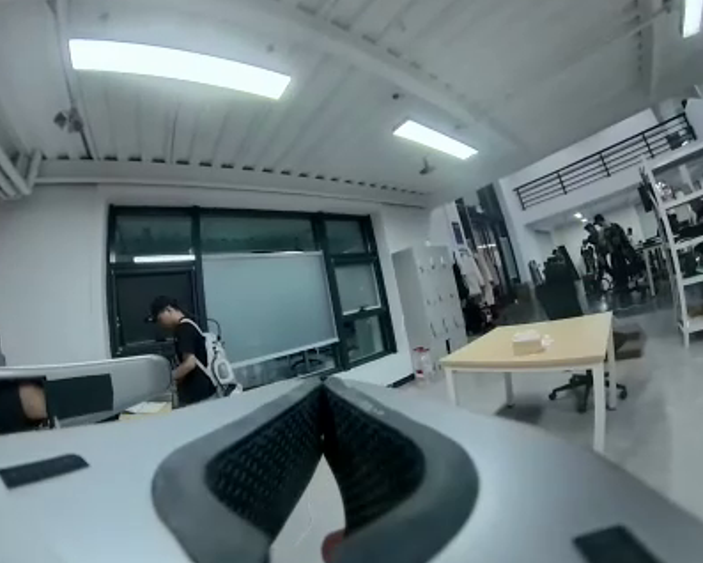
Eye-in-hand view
Give a pixel on the tissue box, and its distance along the optical axis in m.
(528, 342), 1.40 m
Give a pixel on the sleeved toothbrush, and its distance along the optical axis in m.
not in this picture
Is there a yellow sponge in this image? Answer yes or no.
no
What depth would a depth sensor at the camera report for the spot at pixel (151, 163) (m)? Digits only.
2.03
Work out how far the spot at pixel (121, 98) is from the camera's viewpoint. Report lengths in m. Digits only.
1.22
